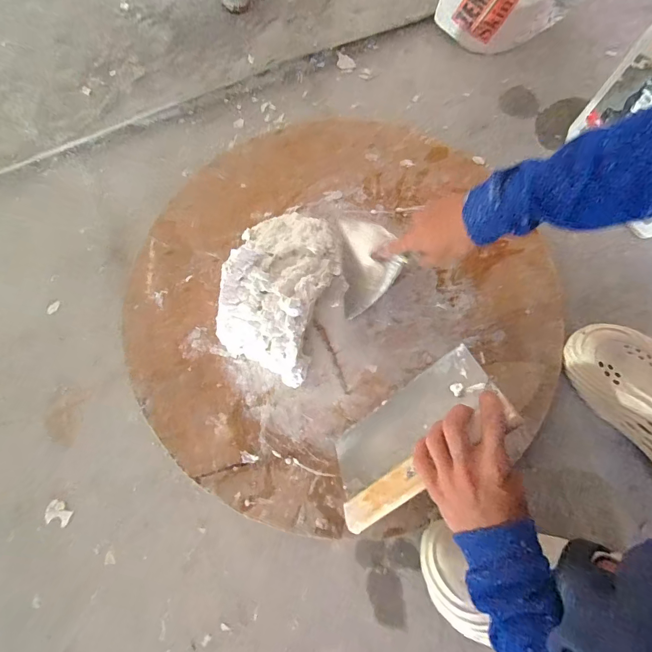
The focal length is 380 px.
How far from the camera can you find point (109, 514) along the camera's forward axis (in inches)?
19.34

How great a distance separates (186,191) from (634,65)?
0.613 m

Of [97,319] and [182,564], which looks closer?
[182,564]

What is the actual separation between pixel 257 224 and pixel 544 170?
358mm

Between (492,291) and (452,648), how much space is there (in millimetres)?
432

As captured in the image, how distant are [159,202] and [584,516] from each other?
74.0 cm

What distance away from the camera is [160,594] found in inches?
18.15

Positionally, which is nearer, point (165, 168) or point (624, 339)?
point (624, 339)

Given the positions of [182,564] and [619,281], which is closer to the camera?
[182,564]

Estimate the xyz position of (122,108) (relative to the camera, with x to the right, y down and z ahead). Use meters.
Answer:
(-0.336, -0.359, 0.631)

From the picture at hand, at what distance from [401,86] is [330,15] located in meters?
0.187

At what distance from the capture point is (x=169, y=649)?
1.462ft

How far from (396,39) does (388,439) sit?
2.234 ft

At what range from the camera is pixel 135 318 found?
1.750 feet

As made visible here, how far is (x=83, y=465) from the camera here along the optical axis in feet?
1.661

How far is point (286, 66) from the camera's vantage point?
25.46 inches

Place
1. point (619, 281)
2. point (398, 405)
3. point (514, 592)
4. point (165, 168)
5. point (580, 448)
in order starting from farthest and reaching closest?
1. point (165, 168)
2. point (619, 281)
3. point (580, 448)
4. point (398, 405)
5. point (514, 592)

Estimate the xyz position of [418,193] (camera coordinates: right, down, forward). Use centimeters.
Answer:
(13.9, -20.0, 57.6)

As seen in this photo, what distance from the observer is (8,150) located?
0.627 m

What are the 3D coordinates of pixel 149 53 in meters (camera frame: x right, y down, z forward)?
(-0.304, -0.469, 0.657)

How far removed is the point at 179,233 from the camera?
57.0cm

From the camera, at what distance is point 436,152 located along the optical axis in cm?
58.8

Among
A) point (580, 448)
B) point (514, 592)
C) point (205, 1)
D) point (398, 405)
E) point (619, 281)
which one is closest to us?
point (514, 592)
